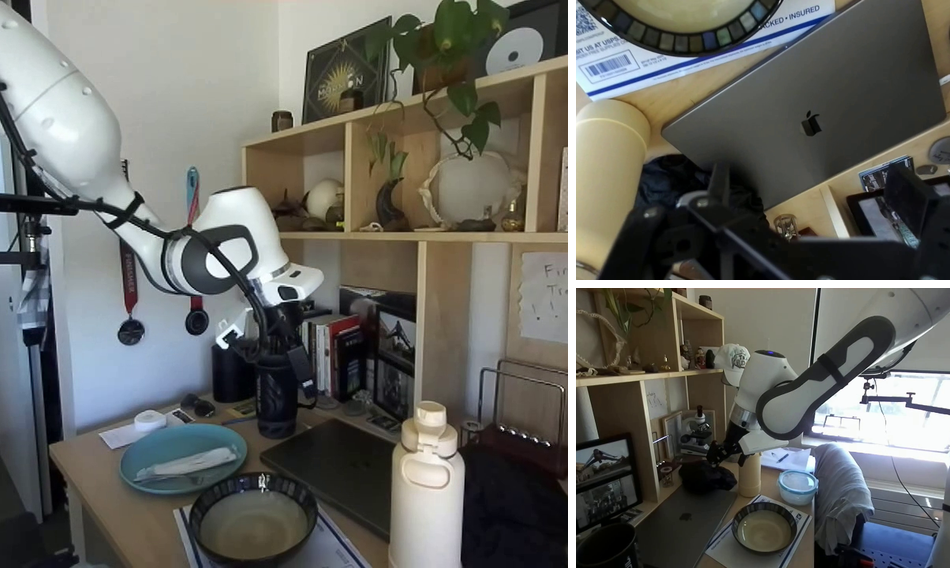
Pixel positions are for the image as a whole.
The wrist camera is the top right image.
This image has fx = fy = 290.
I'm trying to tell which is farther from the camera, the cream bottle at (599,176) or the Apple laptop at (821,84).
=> Apple laptop
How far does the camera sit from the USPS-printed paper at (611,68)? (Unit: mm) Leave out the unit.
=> 327
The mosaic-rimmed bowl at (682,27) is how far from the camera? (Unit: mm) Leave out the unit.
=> 299
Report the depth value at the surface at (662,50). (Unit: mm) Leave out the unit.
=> 274
